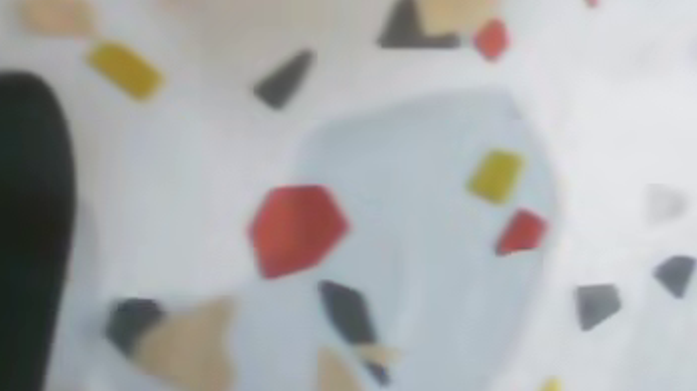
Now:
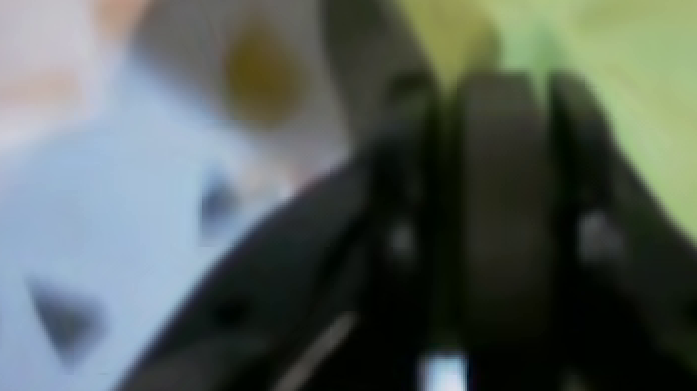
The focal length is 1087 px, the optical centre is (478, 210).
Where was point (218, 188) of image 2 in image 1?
out of view
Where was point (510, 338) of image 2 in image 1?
moved
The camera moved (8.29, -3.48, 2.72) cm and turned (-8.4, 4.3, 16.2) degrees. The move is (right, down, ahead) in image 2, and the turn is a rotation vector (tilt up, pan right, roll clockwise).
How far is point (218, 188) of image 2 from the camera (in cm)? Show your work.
In image 1: out of view, so can't triangulate
Depth ≈ 15.1 cm
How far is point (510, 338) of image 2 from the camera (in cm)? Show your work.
In image 1: it moved, so can't triangulate
Depth ≈ 9.8 cm
